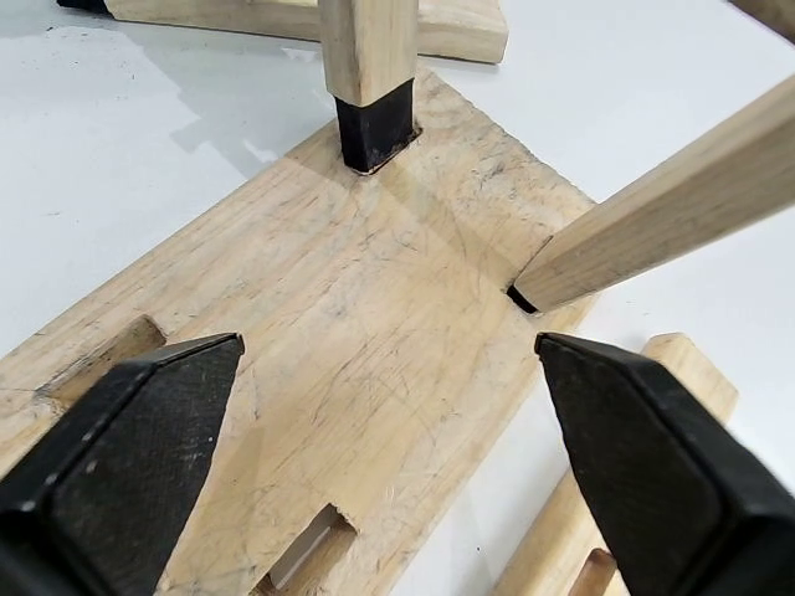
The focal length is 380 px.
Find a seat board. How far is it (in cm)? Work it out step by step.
Location: (374, 386)
Endpoints: (170, 237), (474, 471)
Size in the image = sqrt((474 - 170)^2 + (471 - 237)^2) = 384 px
Physical size: about 13.4 cm
Depth = focal length * physical size / size in the image = 380 * 13.4 / 384 = 13.3 cm
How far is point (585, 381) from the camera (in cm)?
7.9
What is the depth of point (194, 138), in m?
0.18
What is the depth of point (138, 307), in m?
0.13
